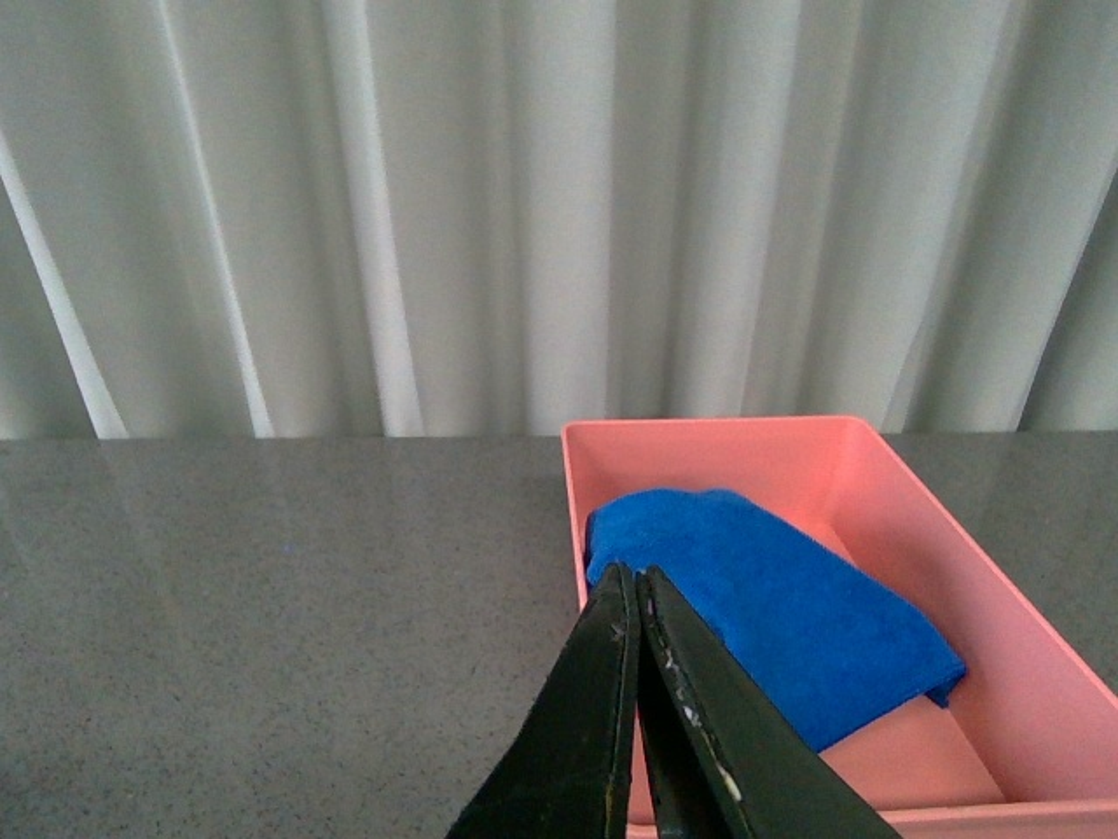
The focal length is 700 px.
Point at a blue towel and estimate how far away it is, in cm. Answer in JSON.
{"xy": [776, 605], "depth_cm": 40.2}
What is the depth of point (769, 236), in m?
0.635
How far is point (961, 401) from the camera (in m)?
0.738
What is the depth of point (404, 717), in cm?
42.6
